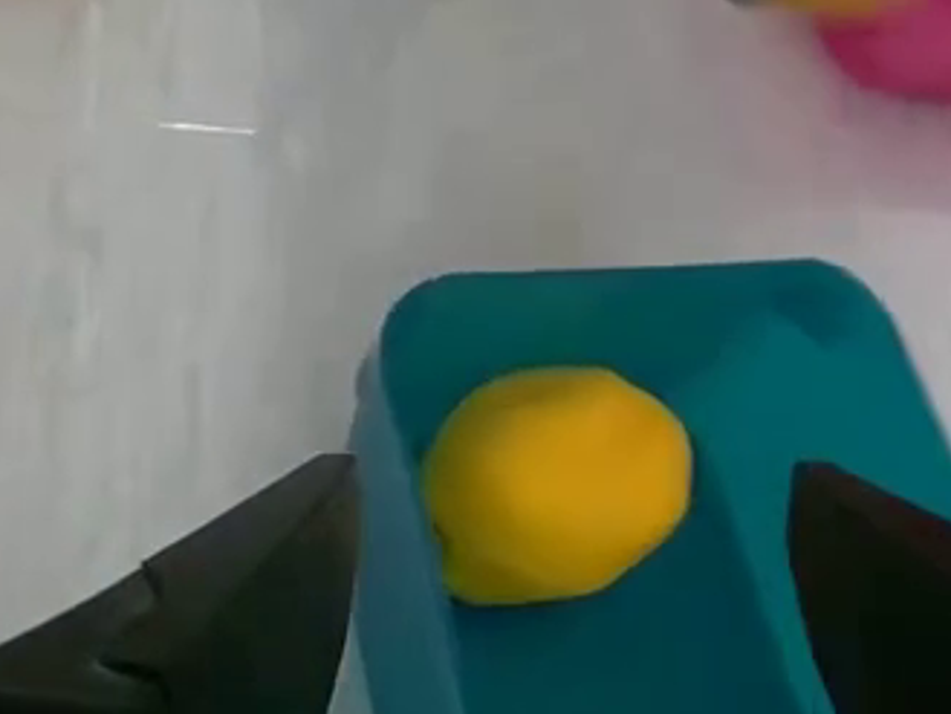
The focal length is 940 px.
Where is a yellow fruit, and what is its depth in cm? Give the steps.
Position in the image: (556, 478)
Edge pixels: (543, 367), (572, 596)
Span in the image = sqrt((572 - 543)^2 + (596 - 367)^2) = 231 px
True span ≈ 4.7 cm
Depth = focal length * true span / span in the image = 940 * 4.7 / 231 = 19.1 cm
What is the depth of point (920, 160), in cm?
37.3
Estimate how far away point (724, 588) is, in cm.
24.3
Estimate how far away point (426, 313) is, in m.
0.176
